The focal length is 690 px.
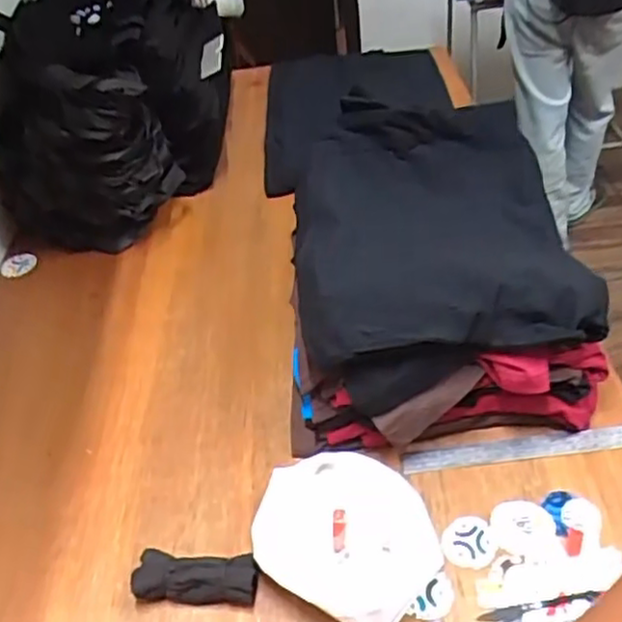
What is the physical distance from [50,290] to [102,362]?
18.6 cm

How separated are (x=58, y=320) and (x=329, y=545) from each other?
0.534m

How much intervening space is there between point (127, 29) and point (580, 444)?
34.01 inches

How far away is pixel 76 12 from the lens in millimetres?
1268

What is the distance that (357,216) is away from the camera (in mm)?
1000

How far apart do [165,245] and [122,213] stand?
8.4 centimetres

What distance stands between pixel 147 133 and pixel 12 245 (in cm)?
31.2

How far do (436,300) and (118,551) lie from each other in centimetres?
44.2

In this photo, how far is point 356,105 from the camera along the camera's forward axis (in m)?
1.053

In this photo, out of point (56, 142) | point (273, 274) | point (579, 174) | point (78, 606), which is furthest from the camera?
point (579, 174)

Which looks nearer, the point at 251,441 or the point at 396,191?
the point at 251,441

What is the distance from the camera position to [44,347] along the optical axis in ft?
3.234

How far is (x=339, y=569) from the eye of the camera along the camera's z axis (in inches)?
28.82

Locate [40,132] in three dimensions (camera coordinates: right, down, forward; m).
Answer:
(-0.391, -0.259, 1.010)

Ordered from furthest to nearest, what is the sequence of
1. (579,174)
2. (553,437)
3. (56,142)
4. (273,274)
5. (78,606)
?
(579,174), (273,274), (56,142), (553,437), (78,606)

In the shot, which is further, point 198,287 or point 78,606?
point 198,287

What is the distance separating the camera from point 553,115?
199.8 cm

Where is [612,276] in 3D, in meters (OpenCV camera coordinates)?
(0.962, -0.110, 2.171)

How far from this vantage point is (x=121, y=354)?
3.224 feet

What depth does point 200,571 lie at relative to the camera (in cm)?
72.0

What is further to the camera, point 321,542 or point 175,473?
point 175,473

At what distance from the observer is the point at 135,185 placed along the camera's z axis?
108.7 centimetres

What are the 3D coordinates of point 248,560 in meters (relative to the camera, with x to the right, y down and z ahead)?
(-0.064, 0.255, 0.722)
